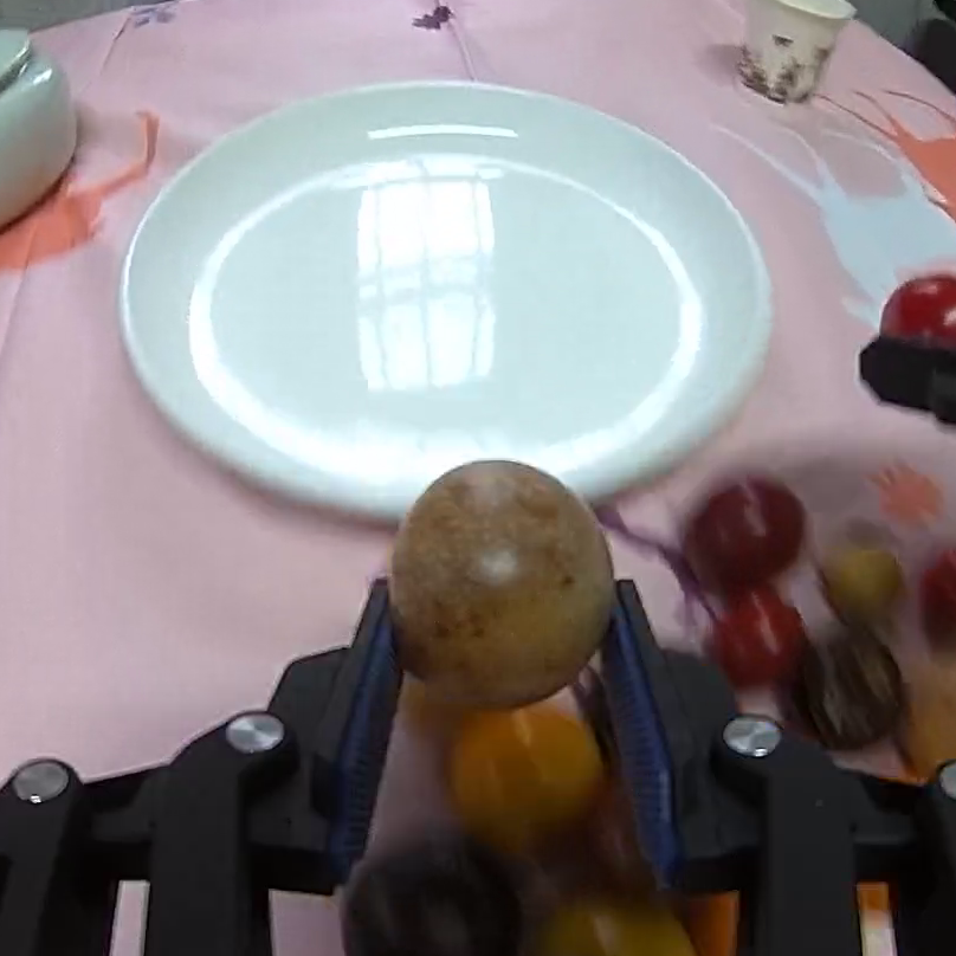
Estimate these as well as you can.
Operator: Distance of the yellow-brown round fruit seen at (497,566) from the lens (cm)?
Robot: 10.3
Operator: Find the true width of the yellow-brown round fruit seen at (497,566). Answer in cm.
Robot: 3.4
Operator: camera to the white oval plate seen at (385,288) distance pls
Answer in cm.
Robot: 29.4
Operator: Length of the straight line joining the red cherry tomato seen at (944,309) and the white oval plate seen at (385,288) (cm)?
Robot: 21.3
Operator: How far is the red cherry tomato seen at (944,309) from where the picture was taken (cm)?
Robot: 14.7
